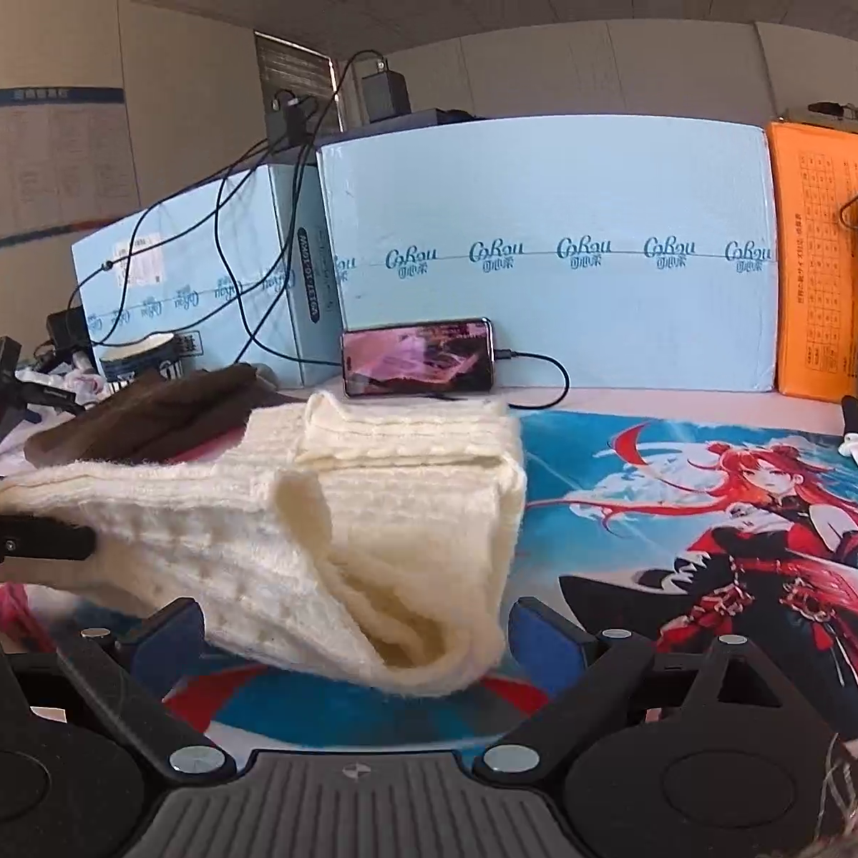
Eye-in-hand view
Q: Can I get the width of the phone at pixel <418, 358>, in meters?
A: 0.076 m
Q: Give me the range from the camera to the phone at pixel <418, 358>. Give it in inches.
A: 21.3 in
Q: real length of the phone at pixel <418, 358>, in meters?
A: 0.166 m
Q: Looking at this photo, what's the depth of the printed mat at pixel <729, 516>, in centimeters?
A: 25.4 cm
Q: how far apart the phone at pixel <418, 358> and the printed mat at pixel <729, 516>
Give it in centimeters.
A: 35.6 cm
